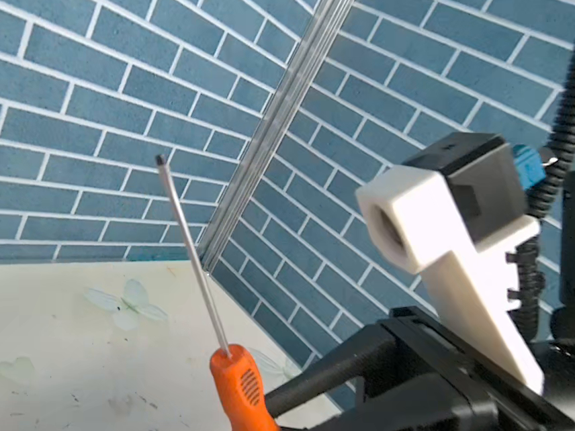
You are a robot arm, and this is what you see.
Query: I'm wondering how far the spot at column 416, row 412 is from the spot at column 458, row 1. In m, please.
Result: 0.62 m.
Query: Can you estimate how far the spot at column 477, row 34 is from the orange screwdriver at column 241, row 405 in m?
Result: 0.61 m.
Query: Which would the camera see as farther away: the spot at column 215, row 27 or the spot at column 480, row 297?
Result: The spot at column 215, row 27.
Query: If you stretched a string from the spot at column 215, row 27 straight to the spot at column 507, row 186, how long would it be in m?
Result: 0.51 m.
